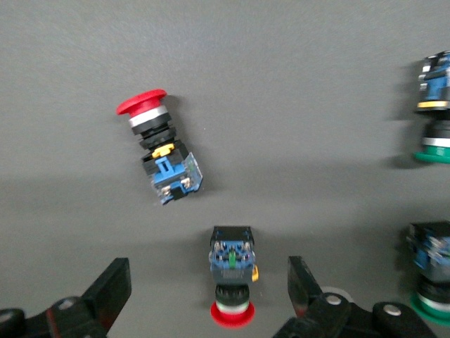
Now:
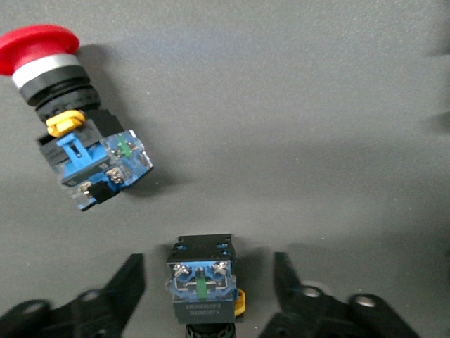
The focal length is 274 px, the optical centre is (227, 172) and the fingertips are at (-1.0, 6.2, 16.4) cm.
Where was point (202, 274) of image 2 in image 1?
[233, 250]
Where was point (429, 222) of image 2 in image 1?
[383, 225]
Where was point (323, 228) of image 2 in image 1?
[312, 225]
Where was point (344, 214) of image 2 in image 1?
[327, 216]
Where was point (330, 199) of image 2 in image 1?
[318, 206]
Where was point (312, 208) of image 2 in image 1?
[306, 211]
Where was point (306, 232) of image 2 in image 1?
[301, 227]
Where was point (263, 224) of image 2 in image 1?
[272, 220]
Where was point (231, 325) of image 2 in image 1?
[247, 287]
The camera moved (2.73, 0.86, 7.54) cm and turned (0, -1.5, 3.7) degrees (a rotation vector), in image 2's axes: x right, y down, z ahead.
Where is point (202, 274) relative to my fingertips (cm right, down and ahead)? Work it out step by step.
Same point in image 1: (233, 250)
Lens distortion: small
With the camera's turn undone = (233, 250) rotated by (0, 1.5, -3.7) degrees = (245, 249)
Shift in x = 245 − 202 = 43 px
Pixels from centre = 245 − 227 = 18 px
Depth = (focal length × move right − pixels from centre × move ahead) ÷ shift = (274 × 2.73 − 18 × 7.54) ÷ 43 = (748.02 − 135.72) ÷ 43 = 612.3 ÷ 43 = 14.2 cm
Right of the camera = (x − centre x) × depth ÷ focal length = (202 − 227) × 14.2 ÷ 274 = -1.3 cm
Down from the camera = (y − centre y) × depth ÷ focal length = (274 − 172) × 14.2 ÷ 274 = 5.3 cm
Offset = (right, down, depth) − fingertips = (-1.3, 5.3, 14.2) − (-1.0, 6.2, 16.4) = (-0.3, -0.9, -2.2) cm
Between the fingers? maybe
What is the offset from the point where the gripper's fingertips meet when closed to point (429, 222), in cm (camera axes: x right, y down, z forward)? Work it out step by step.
Same point in image 1: (383, 225)
Lens distortion: small
With the camera's turn undone = (383, 225) rotated by (0, 1.5, -3.7) degrees = (396, 215)
Shift in x = 396 − 429 = -33 px
Pixels from centre = 396 − 227 = 169 px
Depth = (focal length × move right − pixels from centre × move ahead) ÷ shift = (274 × 2.73 − 169 × 7.54) ÷ (-33) = (748.02 − 1274.26) ÷ (-33) = -526.24 ÷ (-33) = 15.9 cm
Right of the camera ≈ 12.0 cm
Down from the camera ≈ 2.9 cm
Offset = (right, down, depth) − fingertips = (12.0, 2.9, 15.9) − (-1.0, 6.2, 16.4) = (13.0, -3.3, -0.5) cm
Between the fingers? no
